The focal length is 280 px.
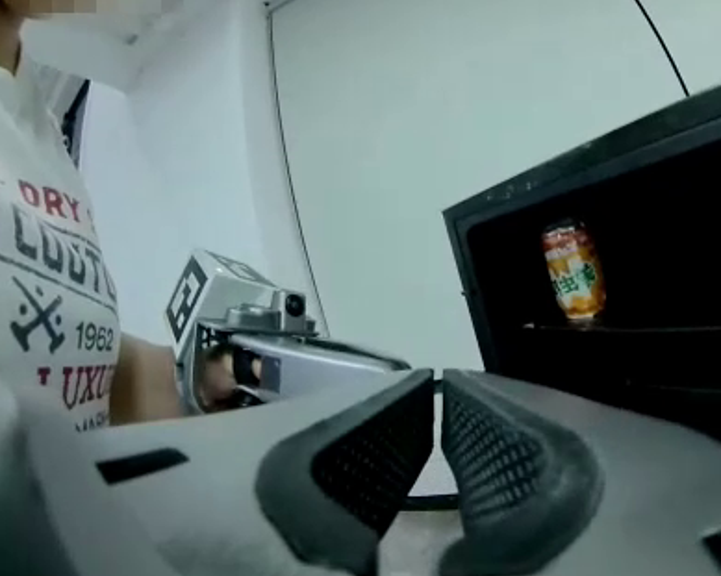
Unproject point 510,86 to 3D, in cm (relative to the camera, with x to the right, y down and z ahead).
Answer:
(49.9, -70.6, 71.3)

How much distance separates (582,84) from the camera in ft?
1.94

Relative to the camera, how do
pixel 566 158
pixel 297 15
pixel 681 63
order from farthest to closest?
1. pixel 297 15
2. pixel 681 63
3. pixel 566 158

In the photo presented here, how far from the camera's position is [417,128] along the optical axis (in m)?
0.90

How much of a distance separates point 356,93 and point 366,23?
1.206ft

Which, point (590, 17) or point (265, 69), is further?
point (265, 69)

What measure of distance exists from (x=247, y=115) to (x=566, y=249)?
4.075 ft

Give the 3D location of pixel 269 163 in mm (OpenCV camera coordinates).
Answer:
(-399, -493, 1113)

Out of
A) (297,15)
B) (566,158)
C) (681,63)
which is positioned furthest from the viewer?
(297,15)

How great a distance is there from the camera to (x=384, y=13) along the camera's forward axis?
859mm

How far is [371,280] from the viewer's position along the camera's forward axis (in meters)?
1.09

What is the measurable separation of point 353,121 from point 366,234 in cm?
46.2

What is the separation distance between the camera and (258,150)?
1.07m

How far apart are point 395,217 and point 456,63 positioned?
2.115 feet

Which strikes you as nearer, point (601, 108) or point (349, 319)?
point (601, 108)

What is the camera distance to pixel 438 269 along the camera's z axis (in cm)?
96.9

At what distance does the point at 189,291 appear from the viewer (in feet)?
0.65

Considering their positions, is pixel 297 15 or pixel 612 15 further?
pixel 297 15

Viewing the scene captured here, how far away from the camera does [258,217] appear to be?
104.5 centimetres

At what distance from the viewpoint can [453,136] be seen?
0.85 m

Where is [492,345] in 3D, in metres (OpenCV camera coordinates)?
(0.152, 0.074, 0.313)

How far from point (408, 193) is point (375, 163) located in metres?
0.18

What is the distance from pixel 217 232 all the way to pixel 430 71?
1069 millimetres
